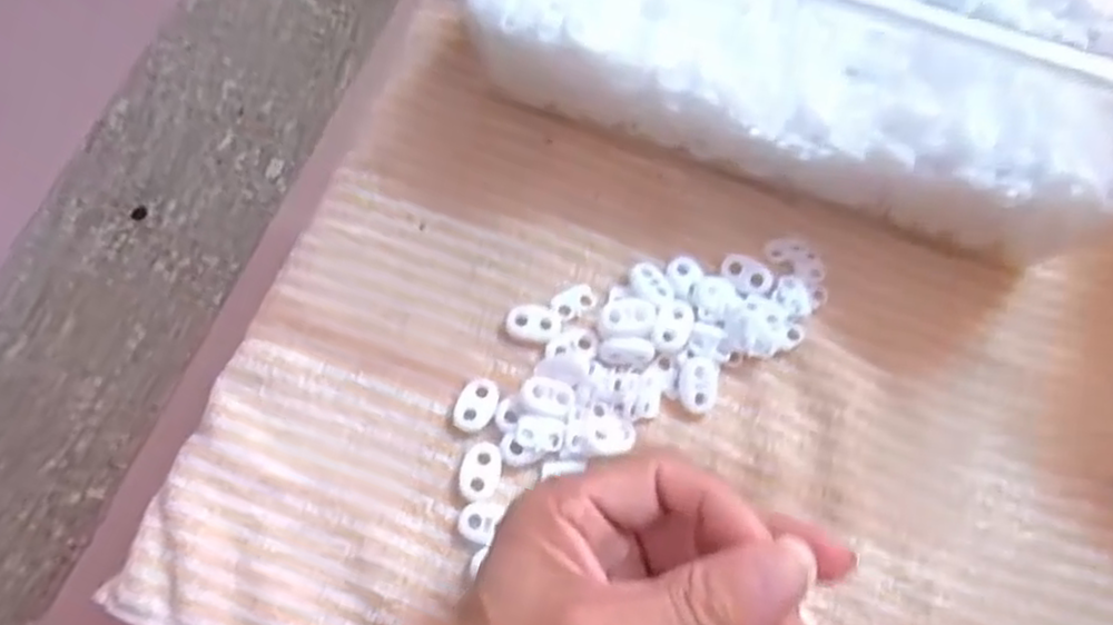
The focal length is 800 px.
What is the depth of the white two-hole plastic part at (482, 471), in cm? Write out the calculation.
Endpoints: (479, 442), (479, 500)
True size ≈ 2.2 cm
Apparent size = 500 - 442 = 58 px
Distance = focal length · true size / apparent size = 800 · 2.2 / 58 = 30.3 cm
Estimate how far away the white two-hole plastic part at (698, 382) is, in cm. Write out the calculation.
Endpoints: (698, 356), (698, 415)
True size ≈ 2.4 cm
Apparent size = 415 - 356 = 59 px
Distance = focal length · true size / apparent size = 800 · 2.4 / 59 = 32.5 cm
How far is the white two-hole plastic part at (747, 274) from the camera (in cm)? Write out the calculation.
Endpoints: (721, 263), (770, 289)
True size ≈ 2.4 cm
Apparent size = √((770 - 721)² + (289 - 263)²) = 55 px
Distance = focal length · true size / apparent size = 800 · 2.4 / 55 = 34.9 cm
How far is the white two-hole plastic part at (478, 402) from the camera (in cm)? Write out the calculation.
Endpoints: (487, 379), (464, 432)
True size ≈ 2.3 cm
Apparent size = √((487 - 464)² + (432 - 379)²) = 58 px
Distance = focal length · true size / apparent size = 800 · 2.3 / 58 = 31.7 cm
